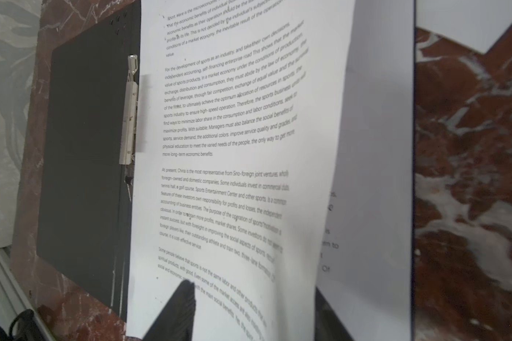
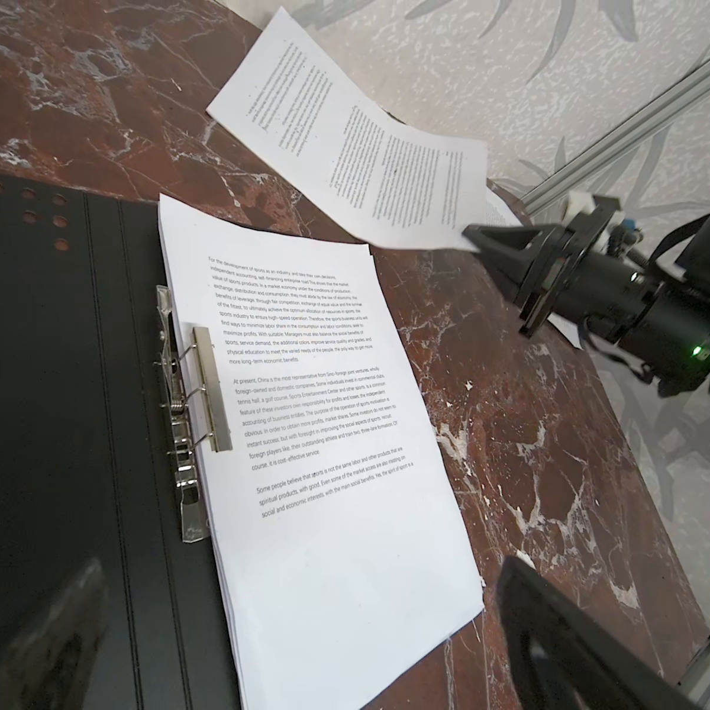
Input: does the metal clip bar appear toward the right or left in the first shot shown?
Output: left
